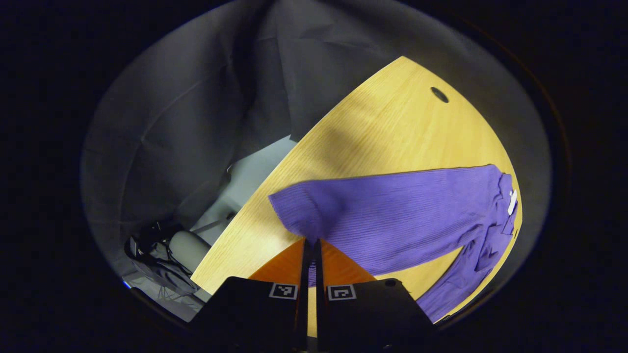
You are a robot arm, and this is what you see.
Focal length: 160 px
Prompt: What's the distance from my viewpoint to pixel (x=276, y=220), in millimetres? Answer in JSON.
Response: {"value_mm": 156}

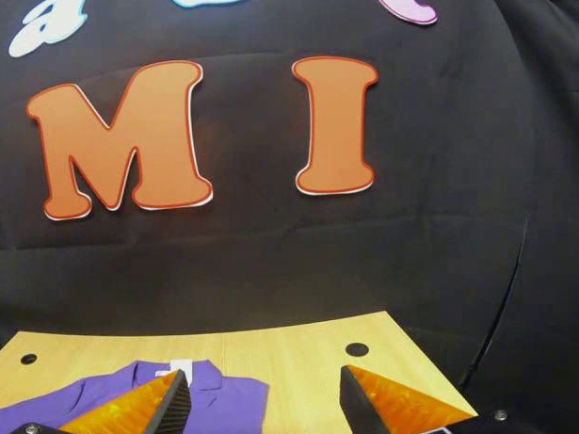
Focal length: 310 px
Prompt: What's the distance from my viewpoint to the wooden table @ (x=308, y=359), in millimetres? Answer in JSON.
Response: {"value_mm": 588}

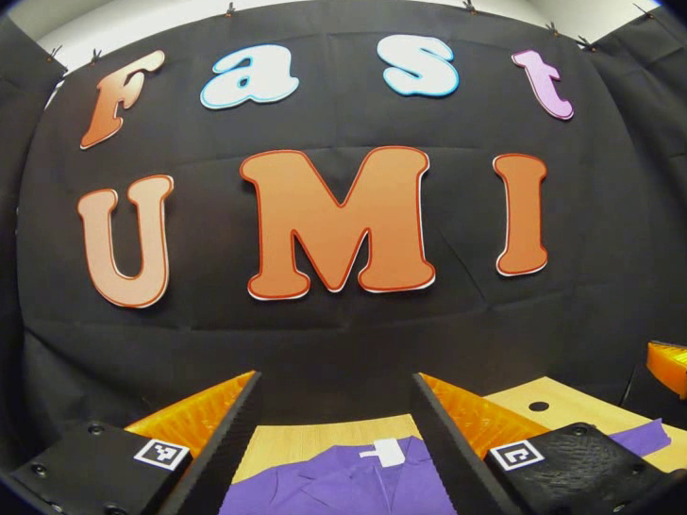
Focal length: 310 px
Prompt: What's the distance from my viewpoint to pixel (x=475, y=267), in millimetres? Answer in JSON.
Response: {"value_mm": 597}

